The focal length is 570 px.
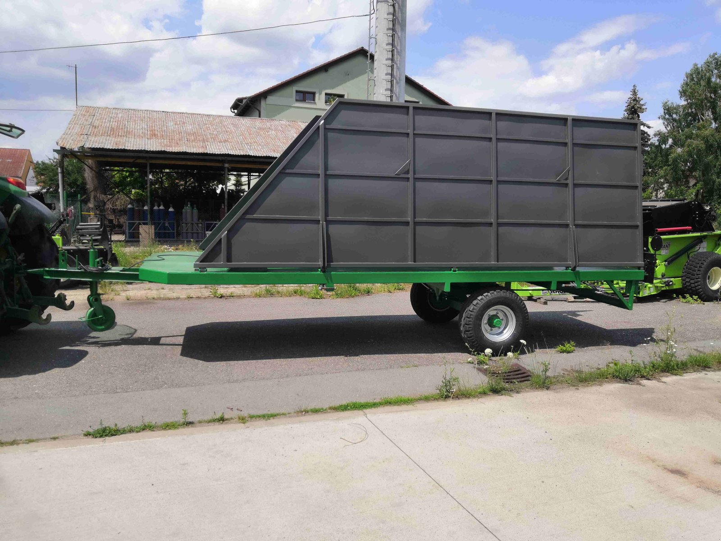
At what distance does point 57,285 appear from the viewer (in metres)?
7.43

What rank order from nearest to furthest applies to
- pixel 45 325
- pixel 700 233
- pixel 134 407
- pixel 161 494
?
pixel 161 494 → pixel 134 407 → pixel 45 325 → pixel 700 233

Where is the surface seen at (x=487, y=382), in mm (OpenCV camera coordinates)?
(1312, 1159, 5859)

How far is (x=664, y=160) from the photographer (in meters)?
33.2

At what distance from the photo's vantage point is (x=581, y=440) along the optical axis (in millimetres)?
4531

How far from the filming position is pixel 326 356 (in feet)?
22.2

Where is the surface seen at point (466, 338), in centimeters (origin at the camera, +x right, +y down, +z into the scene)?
(127, 81, 680)

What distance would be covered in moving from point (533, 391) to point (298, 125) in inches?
862

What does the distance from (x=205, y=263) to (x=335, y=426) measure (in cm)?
243

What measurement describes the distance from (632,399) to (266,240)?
4079 millimetres

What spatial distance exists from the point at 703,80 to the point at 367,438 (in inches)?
1464

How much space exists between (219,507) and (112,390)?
8.54 ft

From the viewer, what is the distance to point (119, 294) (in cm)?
1074

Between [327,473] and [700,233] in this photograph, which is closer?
[327,473]

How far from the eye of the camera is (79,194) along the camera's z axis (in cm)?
2272

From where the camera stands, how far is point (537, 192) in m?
6.98

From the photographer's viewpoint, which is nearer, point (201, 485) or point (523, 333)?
point (201, 485)

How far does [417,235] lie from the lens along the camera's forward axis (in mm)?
6621

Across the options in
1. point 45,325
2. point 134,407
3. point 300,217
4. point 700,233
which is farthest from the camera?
point 700,233

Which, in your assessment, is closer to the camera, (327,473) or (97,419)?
(327,473)

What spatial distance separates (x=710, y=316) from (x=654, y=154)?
2758 cm

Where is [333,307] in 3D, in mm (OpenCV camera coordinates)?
(-479, 646, 9992)

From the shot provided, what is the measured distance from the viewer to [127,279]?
22.2 ft
